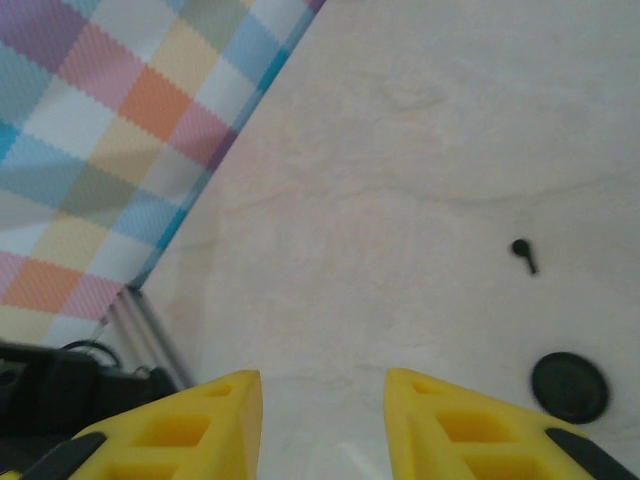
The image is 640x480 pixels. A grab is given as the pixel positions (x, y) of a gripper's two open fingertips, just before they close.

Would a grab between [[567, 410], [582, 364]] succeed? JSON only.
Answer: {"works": false, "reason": "too_narrow"}

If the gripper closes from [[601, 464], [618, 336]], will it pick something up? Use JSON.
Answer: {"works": false, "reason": "slips"}

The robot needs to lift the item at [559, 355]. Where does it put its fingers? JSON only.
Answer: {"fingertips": [[539, 421], [599, 350]]}

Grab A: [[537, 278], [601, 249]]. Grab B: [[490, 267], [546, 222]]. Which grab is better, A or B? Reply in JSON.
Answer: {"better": "B", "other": "misses"}

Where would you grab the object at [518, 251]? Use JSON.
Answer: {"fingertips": [[509, 262], [539, 239]]}

